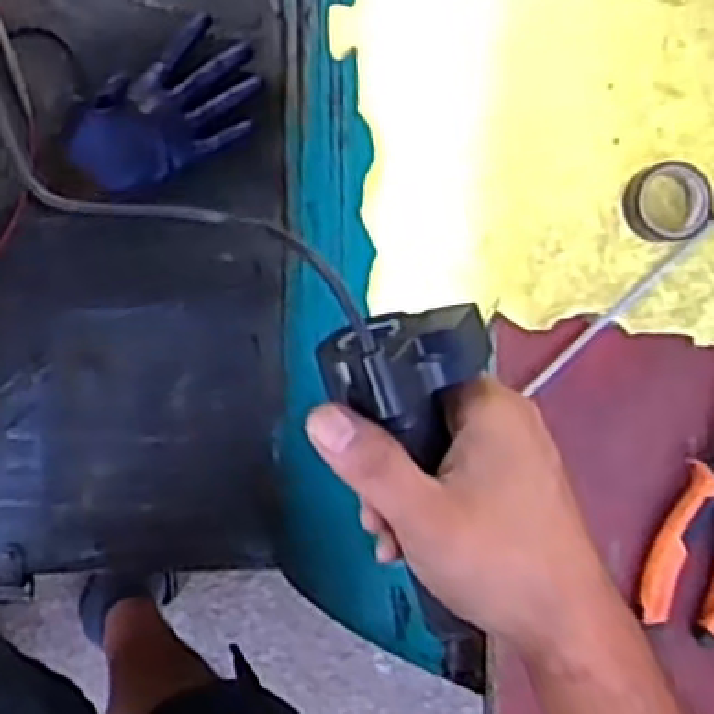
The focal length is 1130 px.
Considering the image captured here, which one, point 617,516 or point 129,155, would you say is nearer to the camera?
point 617,516

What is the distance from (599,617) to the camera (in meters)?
0.444

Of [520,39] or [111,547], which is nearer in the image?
[520,39]

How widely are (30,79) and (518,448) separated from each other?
70.6cm

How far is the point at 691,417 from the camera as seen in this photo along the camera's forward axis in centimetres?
67.9

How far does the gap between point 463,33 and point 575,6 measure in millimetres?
64

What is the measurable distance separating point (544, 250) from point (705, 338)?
110mm

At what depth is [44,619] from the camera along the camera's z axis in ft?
4.473

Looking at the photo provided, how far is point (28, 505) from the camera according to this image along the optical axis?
995 millimetres

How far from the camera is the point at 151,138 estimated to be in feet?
3.265

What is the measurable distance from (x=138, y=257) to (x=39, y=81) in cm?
18.2

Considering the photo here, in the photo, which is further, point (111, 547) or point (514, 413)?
point (111, 547)

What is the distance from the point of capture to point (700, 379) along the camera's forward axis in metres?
0.680

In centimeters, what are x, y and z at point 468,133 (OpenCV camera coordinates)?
(6.2, -12.7, 65.0)

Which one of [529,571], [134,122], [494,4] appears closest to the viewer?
[529,571]

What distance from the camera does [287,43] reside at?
1002mm

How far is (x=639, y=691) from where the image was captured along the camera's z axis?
1.438 feet

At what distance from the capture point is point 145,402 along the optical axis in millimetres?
1025

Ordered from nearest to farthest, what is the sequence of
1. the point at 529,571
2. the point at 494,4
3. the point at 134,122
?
the point at 529,571
the point at 494,4
the point at 134,122

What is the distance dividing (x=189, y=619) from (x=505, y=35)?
0.947 m

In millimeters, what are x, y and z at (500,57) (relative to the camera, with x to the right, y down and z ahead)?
(79, -168, 646)

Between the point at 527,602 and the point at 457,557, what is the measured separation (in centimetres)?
3.2

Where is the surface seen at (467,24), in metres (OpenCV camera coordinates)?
(0.061, -0.188, 0.648)
